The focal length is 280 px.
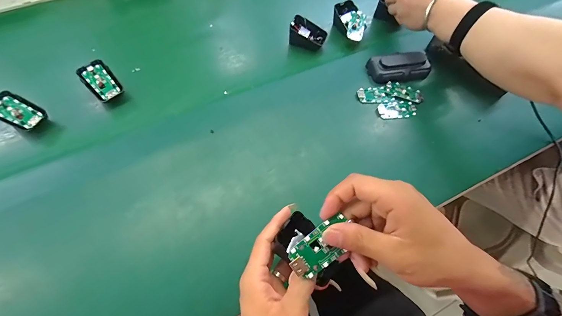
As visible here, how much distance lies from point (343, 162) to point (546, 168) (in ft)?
1.54

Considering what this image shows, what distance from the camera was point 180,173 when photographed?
1.320 ft

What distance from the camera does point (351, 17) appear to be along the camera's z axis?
532 mm

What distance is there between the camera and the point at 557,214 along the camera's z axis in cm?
56.8

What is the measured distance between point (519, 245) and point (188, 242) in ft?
2.52

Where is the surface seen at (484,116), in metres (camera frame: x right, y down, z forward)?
(0.352, -0.071, 0.481)

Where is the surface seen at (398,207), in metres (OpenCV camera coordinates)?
(0.090, 0.038, 0.215)

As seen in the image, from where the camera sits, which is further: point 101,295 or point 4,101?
point 4,101

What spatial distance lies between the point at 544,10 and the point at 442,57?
1.311 ft

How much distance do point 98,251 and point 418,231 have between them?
36.8 centimetres

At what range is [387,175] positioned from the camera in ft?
1.42

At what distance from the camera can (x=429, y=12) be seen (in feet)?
1.49

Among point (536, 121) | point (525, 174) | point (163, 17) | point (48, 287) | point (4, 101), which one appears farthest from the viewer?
point (163, 17)

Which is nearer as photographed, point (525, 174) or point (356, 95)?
point (356, 95)

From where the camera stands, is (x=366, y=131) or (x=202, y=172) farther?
(x=366, y=131)

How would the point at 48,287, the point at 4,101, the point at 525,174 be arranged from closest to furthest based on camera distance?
the point at 48,287 → the point at 4,101 → the point at 525,174

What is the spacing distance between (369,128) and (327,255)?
0.887 feet

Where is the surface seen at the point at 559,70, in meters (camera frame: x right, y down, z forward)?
(0.331, -0.104, 0.332)

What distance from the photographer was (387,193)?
0.713 feet

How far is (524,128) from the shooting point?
0.47 m

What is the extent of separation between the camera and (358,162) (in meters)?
0.43

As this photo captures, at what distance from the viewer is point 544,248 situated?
0.63 m

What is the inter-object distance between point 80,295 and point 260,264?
0.24 metres
